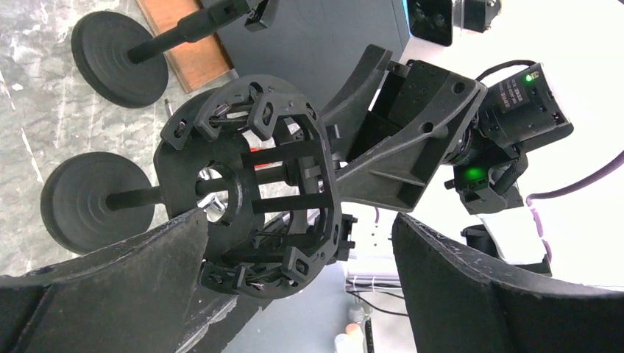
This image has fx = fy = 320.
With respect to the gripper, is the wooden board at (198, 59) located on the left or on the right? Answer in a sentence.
For the wooden board, it's left.
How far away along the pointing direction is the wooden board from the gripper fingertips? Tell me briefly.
35.6 cm from the fingertips.
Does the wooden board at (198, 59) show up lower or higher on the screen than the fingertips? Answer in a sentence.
In the frame, the wooden board at (198, 59) appears higher than the fingertips.
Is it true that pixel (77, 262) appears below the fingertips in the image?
Yes.
